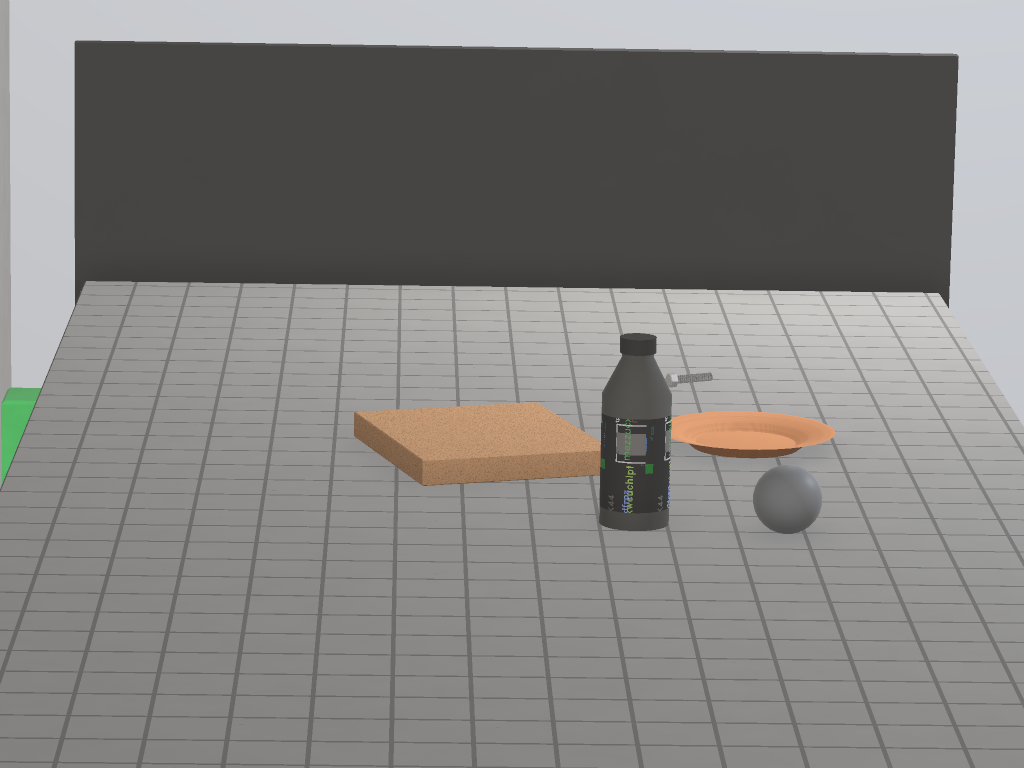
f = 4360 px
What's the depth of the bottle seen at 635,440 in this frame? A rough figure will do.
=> Roughly 12ft.
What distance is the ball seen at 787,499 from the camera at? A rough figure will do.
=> Roughly 12ft.
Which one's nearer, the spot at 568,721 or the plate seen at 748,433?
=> The spot at 568,721.
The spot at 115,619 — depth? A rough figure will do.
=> Roughly 11ft.
